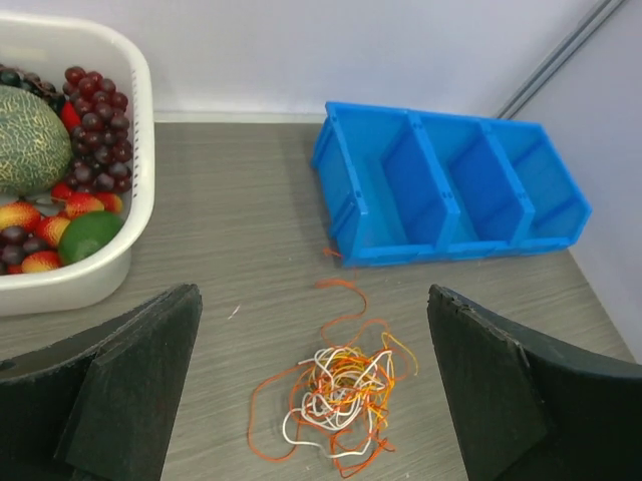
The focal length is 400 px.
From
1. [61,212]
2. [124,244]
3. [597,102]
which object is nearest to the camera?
[124,244]

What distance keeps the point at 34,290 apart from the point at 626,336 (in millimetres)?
896

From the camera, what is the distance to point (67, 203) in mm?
433

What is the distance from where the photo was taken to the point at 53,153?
17.13 inches

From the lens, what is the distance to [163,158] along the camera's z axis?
22.93 inches

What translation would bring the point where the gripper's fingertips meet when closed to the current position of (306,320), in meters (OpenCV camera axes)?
(-0.018, 0.086, 0.382)

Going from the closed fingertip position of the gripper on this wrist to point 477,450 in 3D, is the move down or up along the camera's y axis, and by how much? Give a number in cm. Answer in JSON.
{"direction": "down", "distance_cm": 3.7}

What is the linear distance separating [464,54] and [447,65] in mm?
35

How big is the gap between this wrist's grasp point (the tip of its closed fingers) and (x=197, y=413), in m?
0.361

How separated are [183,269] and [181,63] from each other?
0.310 m

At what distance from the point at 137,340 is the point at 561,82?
0.964 metres

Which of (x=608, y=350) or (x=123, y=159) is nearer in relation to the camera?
(x=123, y=159)

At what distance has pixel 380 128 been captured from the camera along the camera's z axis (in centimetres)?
65.2

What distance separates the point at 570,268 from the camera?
75.4cm

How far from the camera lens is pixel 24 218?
0.406 m

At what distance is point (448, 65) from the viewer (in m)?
0.748

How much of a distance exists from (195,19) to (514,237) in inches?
22.76

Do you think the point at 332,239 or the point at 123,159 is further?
the point at 332,239

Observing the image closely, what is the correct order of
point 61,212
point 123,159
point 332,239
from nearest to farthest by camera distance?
point 61,212
point 123,159
point 332,239

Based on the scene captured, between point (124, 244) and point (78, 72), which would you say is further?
point (78, 72)

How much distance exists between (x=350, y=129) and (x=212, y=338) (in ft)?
1.258

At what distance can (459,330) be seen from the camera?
0.379 feet

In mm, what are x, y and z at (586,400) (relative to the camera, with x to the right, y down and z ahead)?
(42, 25, 62)

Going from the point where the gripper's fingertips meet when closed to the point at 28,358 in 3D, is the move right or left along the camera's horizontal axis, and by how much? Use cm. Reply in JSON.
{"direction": "left", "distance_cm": 5.6}

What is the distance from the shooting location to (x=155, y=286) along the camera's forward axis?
48.9 cm

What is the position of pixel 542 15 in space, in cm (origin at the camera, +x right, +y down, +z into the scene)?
(39.8, -41.1, 70.4)

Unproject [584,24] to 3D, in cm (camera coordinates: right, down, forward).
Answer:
(49.7, -41.3, 73.8)
